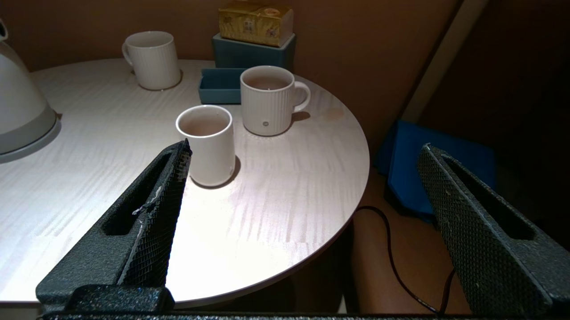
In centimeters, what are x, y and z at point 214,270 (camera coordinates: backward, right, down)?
(-33.8, -8.1, 12.8)

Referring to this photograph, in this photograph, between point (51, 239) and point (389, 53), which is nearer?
point (51, 239)

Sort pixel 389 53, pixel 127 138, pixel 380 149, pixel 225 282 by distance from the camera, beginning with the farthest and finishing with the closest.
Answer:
pixel 380 149 > pixel 389 53 > pixel 127 138 > pixel 225 282

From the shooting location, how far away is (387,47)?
62.5 cm

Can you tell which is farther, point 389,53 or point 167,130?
point 389,53

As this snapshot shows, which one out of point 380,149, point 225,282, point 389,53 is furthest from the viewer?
point 380,149

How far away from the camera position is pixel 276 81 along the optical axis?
19.99 inches

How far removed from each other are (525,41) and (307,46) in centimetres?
40.7

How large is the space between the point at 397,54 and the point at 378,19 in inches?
3.64

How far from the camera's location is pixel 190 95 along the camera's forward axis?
0.57 m

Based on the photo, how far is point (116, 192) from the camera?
403mm

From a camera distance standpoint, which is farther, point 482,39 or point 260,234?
point 482,39

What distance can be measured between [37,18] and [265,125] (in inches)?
23.57

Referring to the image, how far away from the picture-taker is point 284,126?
1.641ft

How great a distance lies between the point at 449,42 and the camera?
571 mm

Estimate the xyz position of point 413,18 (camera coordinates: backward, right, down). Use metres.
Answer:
(-0.576, 0.261, -0.289)

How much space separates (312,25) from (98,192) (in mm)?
505

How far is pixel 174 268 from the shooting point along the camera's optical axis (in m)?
0.34

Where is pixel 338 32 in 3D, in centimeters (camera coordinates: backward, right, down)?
(-61.4, 11.7, -27.6)

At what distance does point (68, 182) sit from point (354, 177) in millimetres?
414

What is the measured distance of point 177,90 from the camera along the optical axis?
22.98 inches

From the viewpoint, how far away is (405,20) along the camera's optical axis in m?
0.58

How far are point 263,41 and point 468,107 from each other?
482 mm
